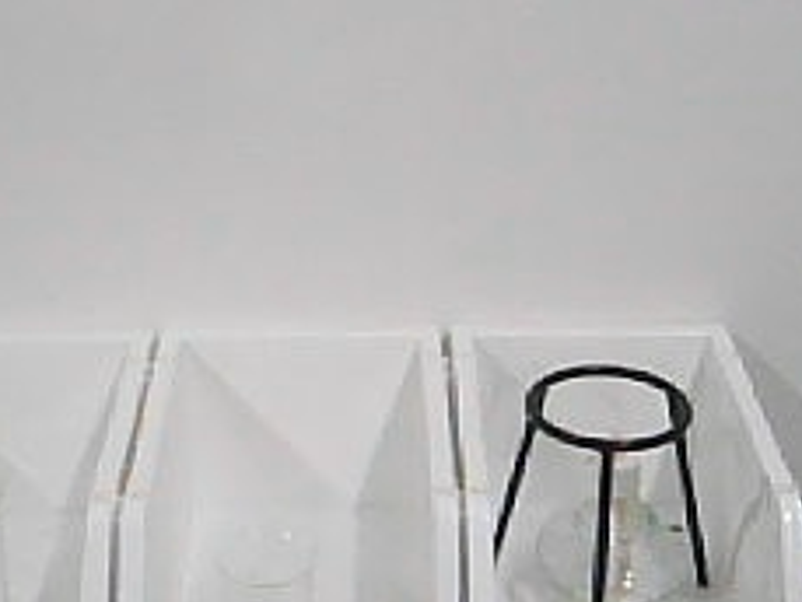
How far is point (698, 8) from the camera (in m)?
0.88
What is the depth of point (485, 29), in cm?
88.0
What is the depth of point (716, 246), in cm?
93.5
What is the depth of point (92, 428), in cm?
95.2
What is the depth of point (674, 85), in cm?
89.5
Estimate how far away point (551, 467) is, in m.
0.97
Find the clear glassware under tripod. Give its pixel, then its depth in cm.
(544, 572), 92.0 cm
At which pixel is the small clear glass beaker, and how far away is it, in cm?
(274, 568), 91.7 cm
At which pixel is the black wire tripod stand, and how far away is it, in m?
(611, 411), 0.958 m
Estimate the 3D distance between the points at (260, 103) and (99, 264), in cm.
12.6
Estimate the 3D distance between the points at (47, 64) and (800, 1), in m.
0.39
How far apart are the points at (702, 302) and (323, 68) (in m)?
0.24
